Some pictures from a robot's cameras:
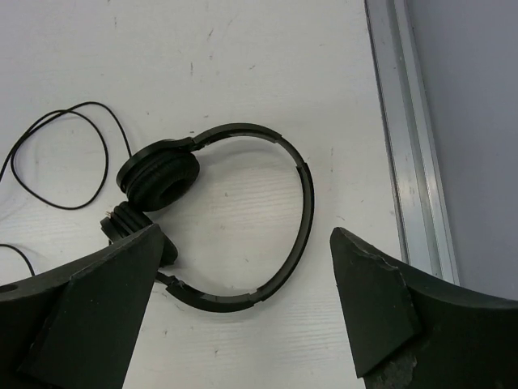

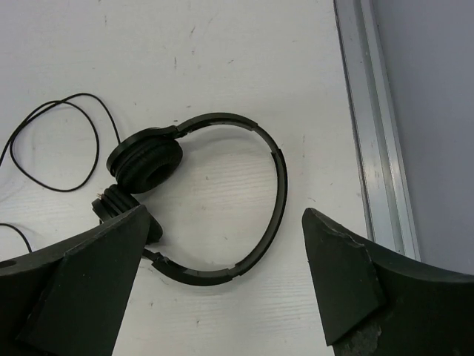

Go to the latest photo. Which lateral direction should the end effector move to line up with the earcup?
left
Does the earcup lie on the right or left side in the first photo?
left
